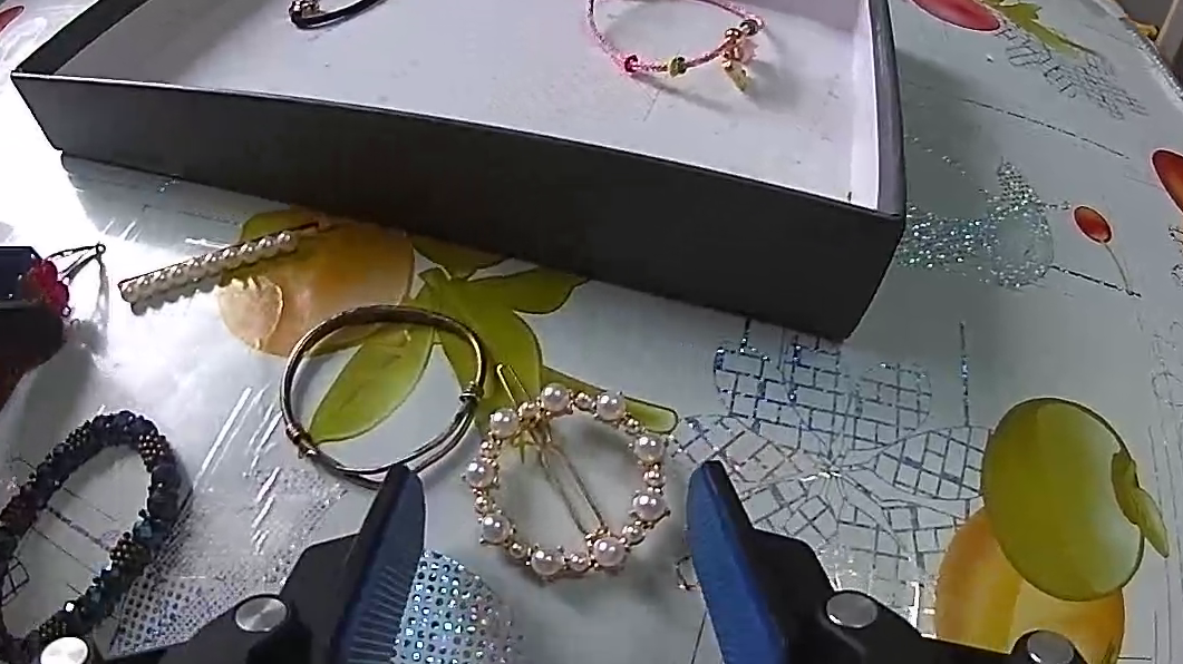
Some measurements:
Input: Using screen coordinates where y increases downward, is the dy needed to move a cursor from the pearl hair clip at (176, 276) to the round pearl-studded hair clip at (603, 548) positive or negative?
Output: positive
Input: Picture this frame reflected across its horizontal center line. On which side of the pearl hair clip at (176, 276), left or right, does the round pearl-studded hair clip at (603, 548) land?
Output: right
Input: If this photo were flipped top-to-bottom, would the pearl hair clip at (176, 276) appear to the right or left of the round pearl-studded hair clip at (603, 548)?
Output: left
